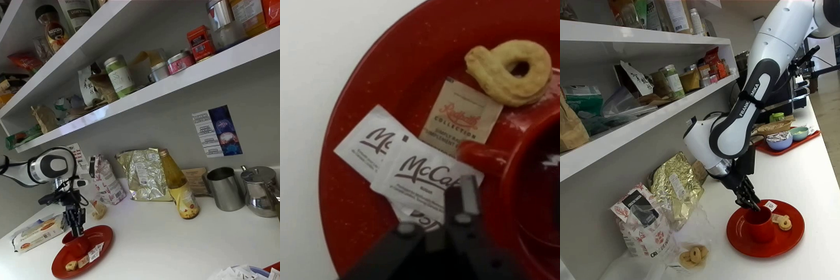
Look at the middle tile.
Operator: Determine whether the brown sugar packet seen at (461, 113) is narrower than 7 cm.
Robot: yes
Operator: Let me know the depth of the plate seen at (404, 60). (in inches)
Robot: 9.7 in
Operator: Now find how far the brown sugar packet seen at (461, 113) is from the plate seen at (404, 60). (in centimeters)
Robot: 5.1 cm
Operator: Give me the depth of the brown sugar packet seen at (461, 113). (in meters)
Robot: 0.246 m
